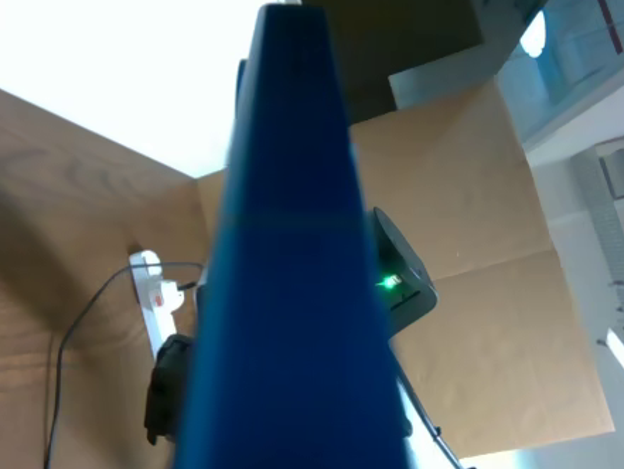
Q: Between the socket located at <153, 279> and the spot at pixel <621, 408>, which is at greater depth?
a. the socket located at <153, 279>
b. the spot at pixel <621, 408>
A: b.
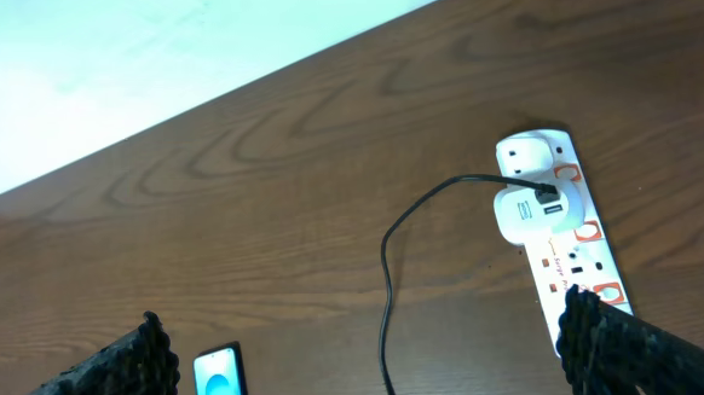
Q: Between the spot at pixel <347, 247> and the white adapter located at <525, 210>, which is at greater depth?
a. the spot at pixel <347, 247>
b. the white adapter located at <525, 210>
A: a.
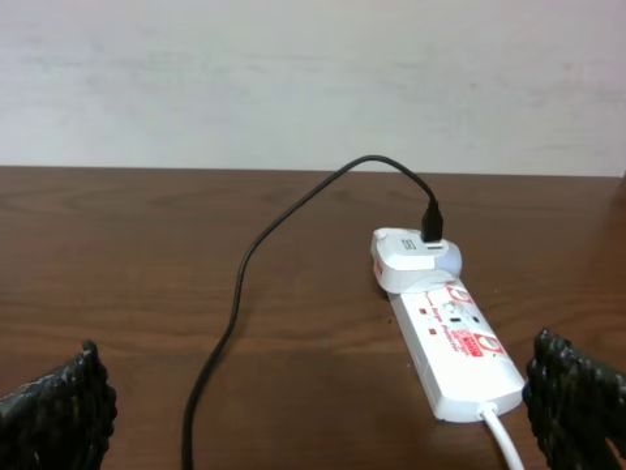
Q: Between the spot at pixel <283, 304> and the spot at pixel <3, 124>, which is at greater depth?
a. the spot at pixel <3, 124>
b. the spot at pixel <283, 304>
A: a.
